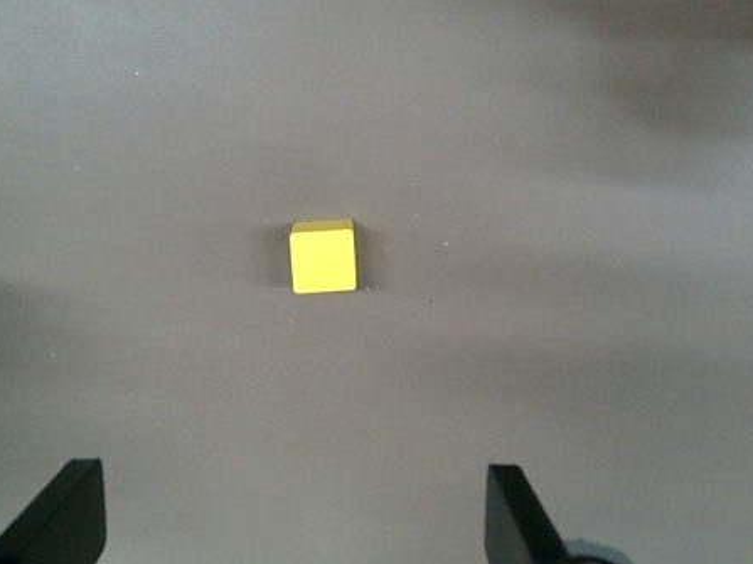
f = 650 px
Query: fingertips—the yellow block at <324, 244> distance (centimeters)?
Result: 34.8 cm
